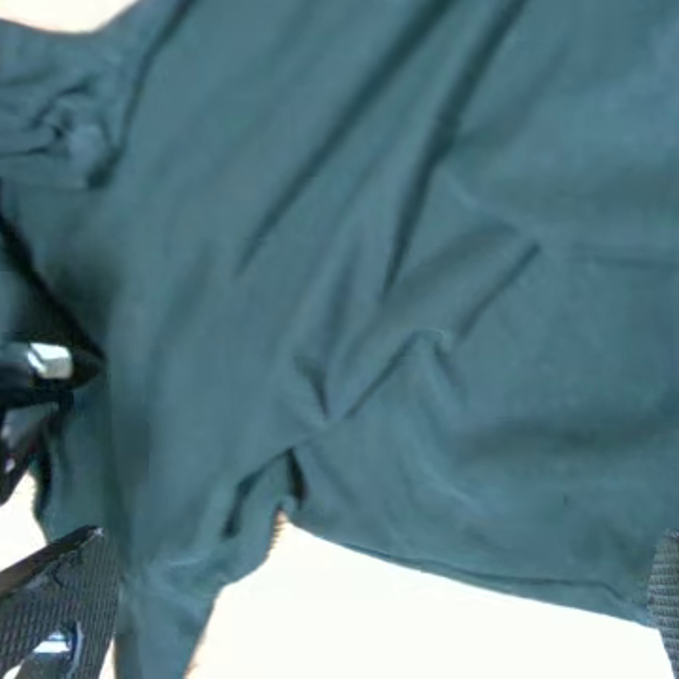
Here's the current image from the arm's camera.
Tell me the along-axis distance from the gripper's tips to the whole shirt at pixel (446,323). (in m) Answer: 0.196m
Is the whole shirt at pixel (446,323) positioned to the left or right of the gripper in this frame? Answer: right
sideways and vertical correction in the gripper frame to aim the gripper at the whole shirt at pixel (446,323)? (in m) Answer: right by 0.028m, then down by 0.044m
